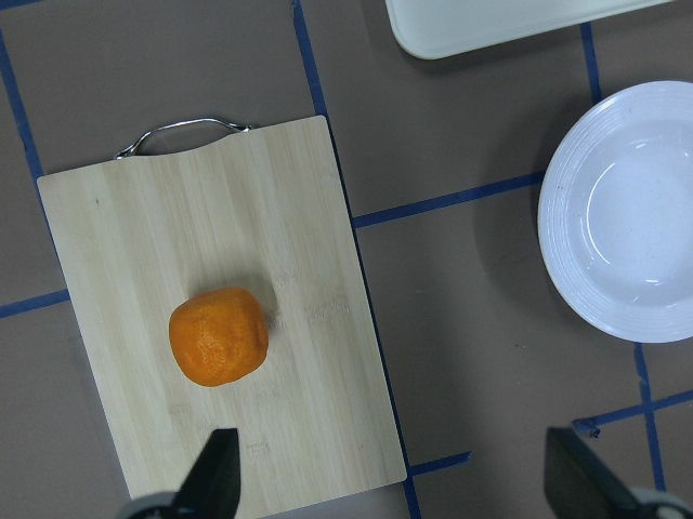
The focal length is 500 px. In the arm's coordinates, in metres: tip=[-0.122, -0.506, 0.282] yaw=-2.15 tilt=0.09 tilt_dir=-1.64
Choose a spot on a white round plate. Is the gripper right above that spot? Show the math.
White round plate: at (617, 188)
Where the gripper would land: (342, 305)
Offset right in the picture ~ 0.246 m
Offset up in the picture ~ 0.097 m
Picture right, in the arm's axes = (cos(yaw), sin(yaw)) = (cos(-2.15), sin(-2.15)) = (-0.547, -0.837)
Picture up, in the arm's axes = (-sin(yaw), cos(yaw)) = (0.837, -0.547)
Move = offset right * picture right + offset up * picture up = 0.246 * (-0.547, -0.837) + 0.097 * (0.837, -0.547) = (-0.053, -0.259) m
Goal = tip + move = (-0.122, -0.506) + (-0.053, -0.259) = (-0.175, -0.765) m
Length of the move = sqrt((-0.053)**2 + (-0.259)**2) = 0.264 m
Lined up (within 0.02 m)? 0.264 >= 0.02, so no
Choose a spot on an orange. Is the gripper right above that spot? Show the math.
Orange: at (218, 329)
Where the gripper would land: (342, 305)
Offset right in the picture ~ -0.094 m
Offset up in the picture ~ -0.003 m
Picture right, in the arm's axes = (cos(yaw), sin(yaw)) = (cos(-2.15), sin(-2.15)) = (-0.547, -0.837)
Picture up, in the arm's axes = (-sin(yaw), cos(yaw)) = (0.837, -0.547)
Move = offset right * picture right + offset up * picture up = -0.094 * (-0.547, -0.837) + (-0.003) * (0.837, -0.547) = (0.049, 0.080) m
Goal = tip + move = (-0.122, -0.506) + (0.049, 0.080) = (-0.073, -0.426) m
Length of the move = sqrt(0.049**2 + 0.080**2) = 0.094 m
Lined up (within 0.02 m)? 0.094 >= 0.02, so no
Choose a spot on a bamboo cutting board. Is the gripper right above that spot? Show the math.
Bamboo cutting board: at (244, 210)
Where the gripper would land: (342, 305)
Offset right in the picture ~ -0.081 m
Offset up in the picture ~ 0.084 m
Picture right, in the arm's axes = (cos(yaw), sin(yaw)) = (cos(-2.15), sin(-2.15)) = (-0.547, -0.837)
Picture up, in the arm's axes = (-sin(yaw), cos(yaw)) = (0.837, -0.547)
Move = offset right * picture right + offset up * picture up = -0.081 * (-0.547, -0.837) + 0.084 * (0.837, -0.547) = (0.115, 0.022) m
Goal = tip + move = (-0.122, -0.506) + (0.115, 0.022) = (-0.007, -0.484) m
Length of the move = sqrt(0.115**2 + 0.022**2) = 0.117 m
Lined up (within 0.02 m)? 0.117 >= 0.02, so no
